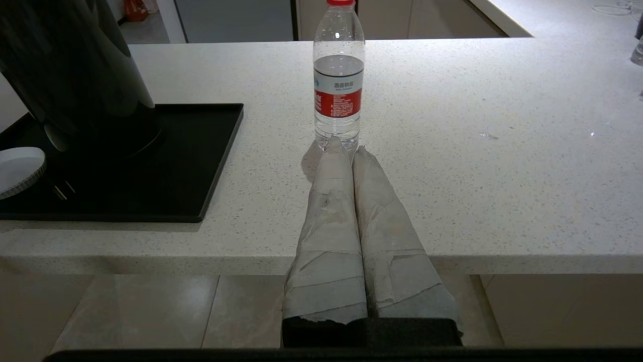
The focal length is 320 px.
Which is further off, the spot at [198, 286] or the bottle near [338, 80]? Reply in plain English.
It would be the spot at [198, 286].
What's the camera's distance to the spot at [446, 248], in inches? Roughly is fine. Reply in plain English.
It's 14 inches away.
Depth estimate for the spot at [311, 125], please. (Unit: inches) Roughly is fine. Reply in plain English.
Approximately 20 inches.
If you measured straight from the tray near [190, 165] to the bottle near [338, 80] with a ruler, what would you get, in inches? Roughly is fine. Reply in plain English.
About 9 inches.
What's the distance to the tray near [190, 165] from the camera position, in inches? Roughly is fine. Reply in plain English.
Maybe 18 inches.
23 inches: is the spot at [150, 252] farther than that from the camera? Answer yes or no.
no
